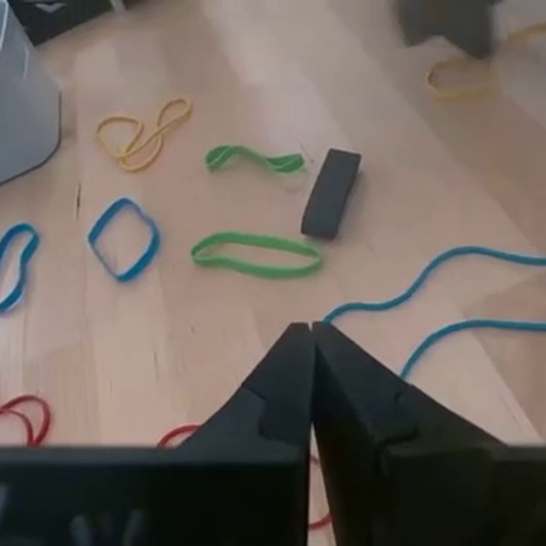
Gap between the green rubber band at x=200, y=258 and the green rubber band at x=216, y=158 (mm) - 50 millimetres
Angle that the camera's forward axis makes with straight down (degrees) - 38 deg
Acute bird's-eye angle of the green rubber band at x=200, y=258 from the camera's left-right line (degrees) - 23 deg
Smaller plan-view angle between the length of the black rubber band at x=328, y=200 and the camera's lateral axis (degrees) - 68 deg
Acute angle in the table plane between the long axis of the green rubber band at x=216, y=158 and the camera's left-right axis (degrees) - 18 deg
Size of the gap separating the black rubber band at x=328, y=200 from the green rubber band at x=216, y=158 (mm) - 24 millimetres
